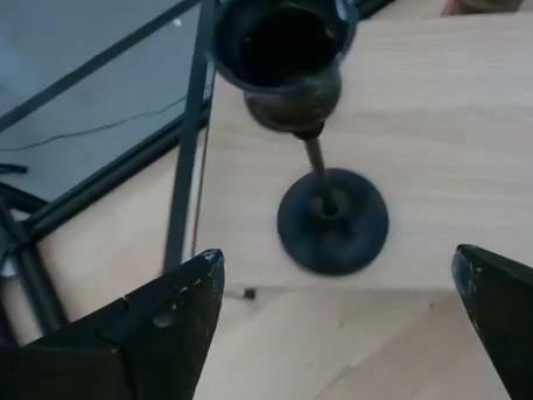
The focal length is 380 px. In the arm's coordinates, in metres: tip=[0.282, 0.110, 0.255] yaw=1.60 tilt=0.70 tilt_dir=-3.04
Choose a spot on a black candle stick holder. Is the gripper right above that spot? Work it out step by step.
Black candle stick holder: at (287, 20)
Spot straight below the gripper: (329, 308)
Offset right in the picture ≈ -0.011 m
Offset up in the picture ≈ 0.051 m
Picture right, in the arm's axes = (cos(yaw), sin(yaw)) = (cos(1.60), sin(1.60)) = (-0.029, 1.000)
Picture up, in the arm's axes = (-sin(yaw), cos(yaw)) = (-1.000, -0.029)
Move = offset right × picture right + offset up × picture up = -0.011 × (-0.029, 1.000) + 0.051 × (-1.000, -0.029) = (-0.051, -0.012) m
Target = tip + move = (0.282, 0.110) + (-0.051, -0.012) = (0.231, 0.098) m
Distance to move = √((-0.051)² + (-0.012)²) = 0.052 m
Lined up (within 0.02 m)? 0.052 ≥ 0.02, so no
